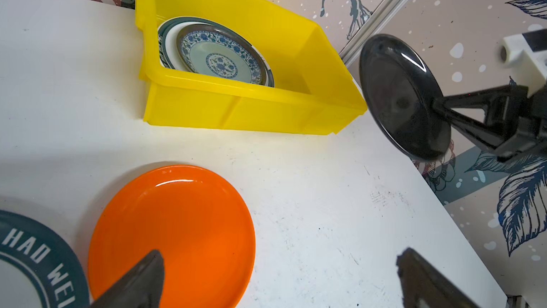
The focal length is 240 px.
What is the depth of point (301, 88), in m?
0.540
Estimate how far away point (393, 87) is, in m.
0.295
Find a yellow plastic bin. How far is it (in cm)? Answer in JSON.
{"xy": [314, 102], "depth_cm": 35.8}
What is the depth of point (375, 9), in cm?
73.3
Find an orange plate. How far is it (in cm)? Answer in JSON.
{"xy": [178, 212], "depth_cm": 25.7}
